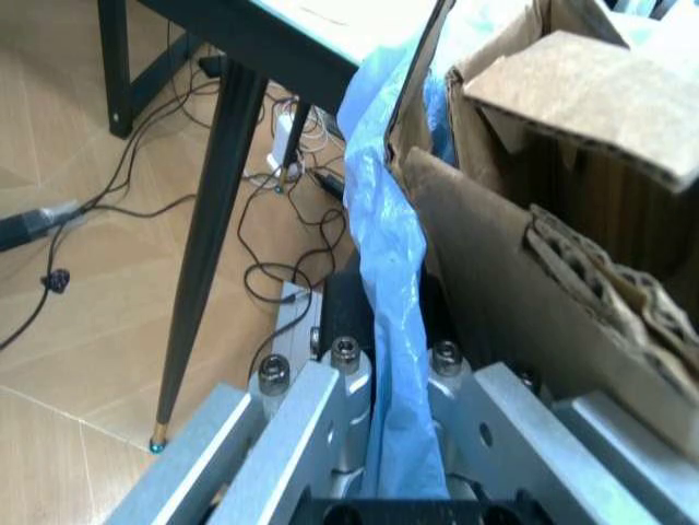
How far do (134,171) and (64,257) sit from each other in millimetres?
302

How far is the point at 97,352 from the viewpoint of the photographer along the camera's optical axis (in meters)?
0.81

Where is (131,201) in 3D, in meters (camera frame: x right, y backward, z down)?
(-0.634, -1.042, -0.150)

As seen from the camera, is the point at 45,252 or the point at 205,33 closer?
the point at 205,33

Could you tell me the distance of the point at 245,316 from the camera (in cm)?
99.1

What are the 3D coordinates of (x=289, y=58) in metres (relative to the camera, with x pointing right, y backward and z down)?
(-0.043, -0.269, -0.121)

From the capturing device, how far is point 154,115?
4.106 feet

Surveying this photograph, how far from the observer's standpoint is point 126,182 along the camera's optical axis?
1068 millimetres

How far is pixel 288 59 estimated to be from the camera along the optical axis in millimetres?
271

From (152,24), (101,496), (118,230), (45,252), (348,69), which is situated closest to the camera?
(348,69)

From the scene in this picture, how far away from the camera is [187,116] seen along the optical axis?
1.31 metres

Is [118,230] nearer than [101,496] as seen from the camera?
No

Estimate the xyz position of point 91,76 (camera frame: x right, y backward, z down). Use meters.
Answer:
(-0.901, -1.241, -0.513)

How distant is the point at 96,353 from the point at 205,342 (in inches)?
9.25

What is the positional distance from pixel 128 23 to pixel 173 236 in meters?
0.89

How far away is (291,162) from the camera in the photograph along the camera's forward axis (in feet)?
4.01

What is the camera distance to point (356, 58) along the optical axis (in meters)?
0.26

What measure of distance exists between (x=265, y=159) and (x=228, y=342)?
2.050 ft

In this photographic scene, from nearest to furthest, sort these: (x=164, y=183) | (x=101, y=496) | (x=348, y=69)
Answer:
1. (x=348, y=69)
2. (x=101, y=496)
3. (x=164, y=183)

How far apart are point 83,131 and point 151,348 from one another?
0.64 metres

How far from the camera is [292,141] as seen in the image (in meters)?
1.15

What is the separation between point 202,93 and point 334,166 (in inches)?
22.55

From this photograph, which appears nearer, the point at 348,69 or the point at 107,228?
the point at 348,69
